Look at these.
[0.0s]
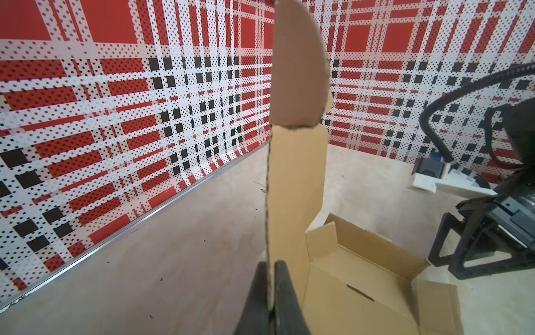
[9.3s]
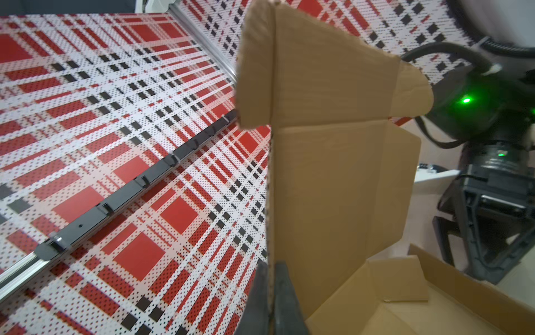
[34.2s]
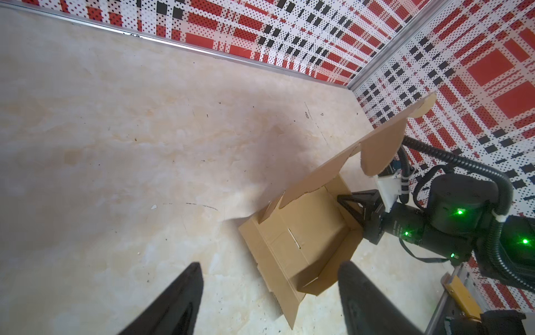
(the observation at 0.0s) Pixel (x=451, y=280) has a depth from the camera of 298 mm.
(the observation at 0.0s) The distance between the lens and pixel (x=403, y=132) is 654 mm.
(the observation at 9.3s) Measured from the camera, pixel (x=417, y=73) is 159 mm away.
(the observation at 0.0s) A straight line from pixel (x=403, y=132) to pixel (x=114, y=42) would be 805 mm long.
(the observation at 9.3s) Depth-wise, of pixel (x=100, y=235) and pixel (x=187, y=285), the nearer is pixel (x=100, y=235).
